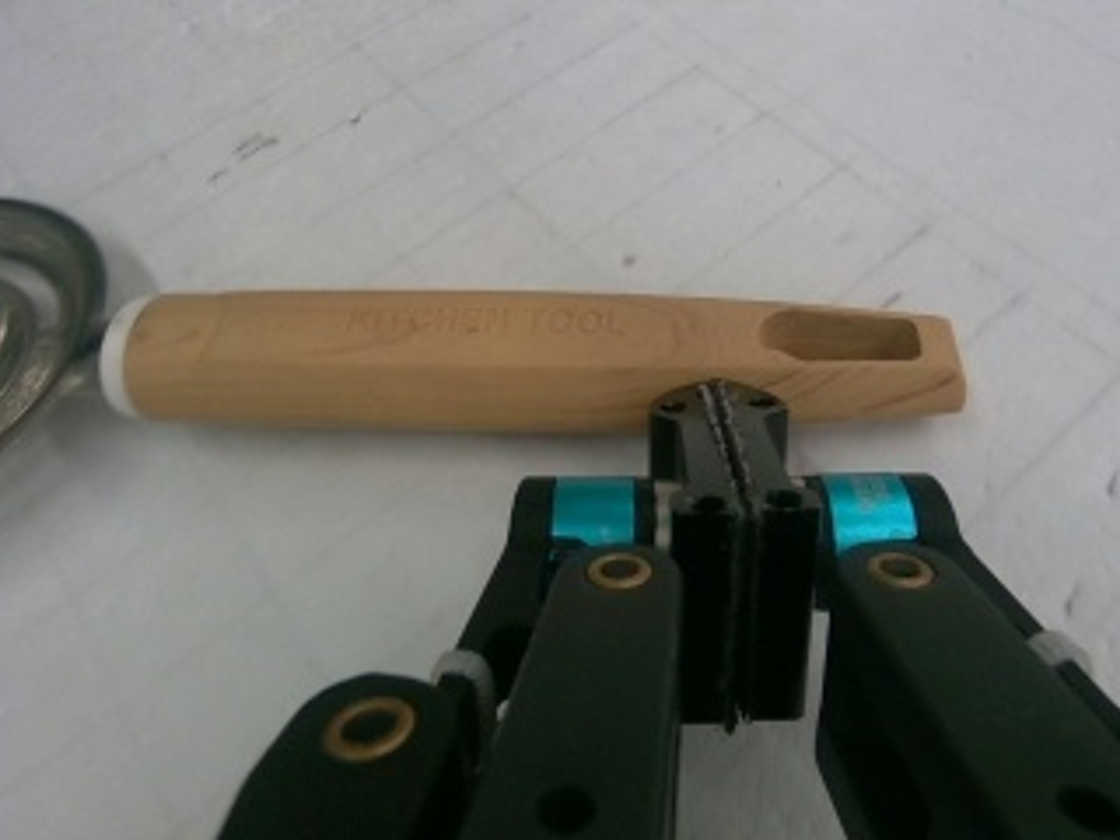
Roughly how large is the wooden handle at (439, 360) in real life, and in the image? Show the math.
Physical span ≈ 12.2 cm
Edges: (106, 360), (957, 360)
Apparent span = 957 - 106 = 851 px
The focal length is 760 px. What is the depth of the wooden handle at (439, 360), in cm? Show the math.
Distance = focal length × physical span / apparent span = 760 × 12.2 / 851 = 10.9 cm
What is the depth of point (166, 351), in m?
0.108
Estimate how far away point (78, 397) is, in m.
0.127
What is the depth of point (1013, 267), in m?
0.125
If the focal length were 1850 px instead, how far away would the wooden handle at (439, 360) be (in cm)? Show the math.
Distance = focal length × physical span / apparent span = 1850 × 12.2 / 851 = 26.5 cm
